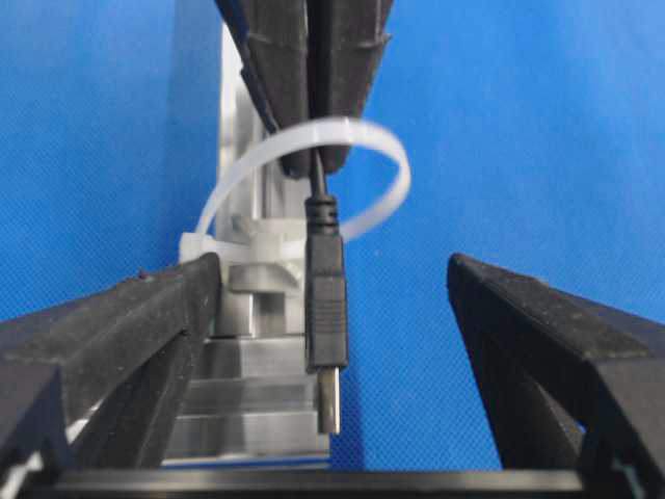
Query: I'd like the distance from the camera to point <663, 74>.
Result: 9.4 in
Query: Give me the range from the camera to point <260, 329>.
Result: 6.3 in
Query: What's the depth to point <411, 161>?
Result: 8.5 in
Query: For this image, determine the depth of point <108, 16>.
Result: 9.5 in
Query: How far off is point <218, 331> from whoever took this picture?
Result: 6.2 in
Query: In terms of depth, which comes first from the camera: point <132, 185> or point <349, 58>?
Result: point <349, 58>
